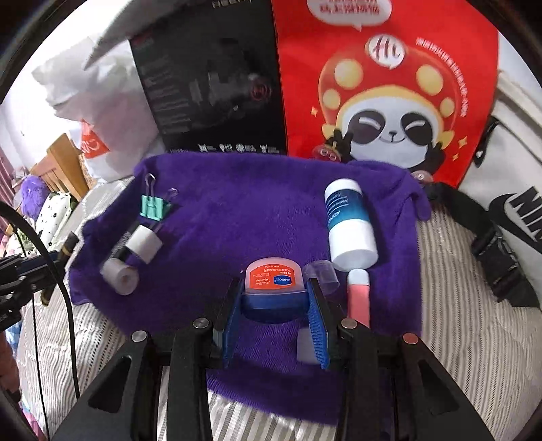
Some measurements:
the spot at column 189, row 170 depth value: 24.6 cm
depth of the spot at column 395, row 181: 17.2 cm
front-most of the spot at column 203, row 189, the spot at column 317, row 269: The spot at column 317, row 269
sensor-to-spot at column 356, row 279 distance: 14.3 cm
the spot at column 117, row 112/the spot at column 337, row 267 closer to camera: The spot at column 337, row 267
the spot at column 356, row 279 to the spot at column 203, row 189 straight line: 19.8 cm
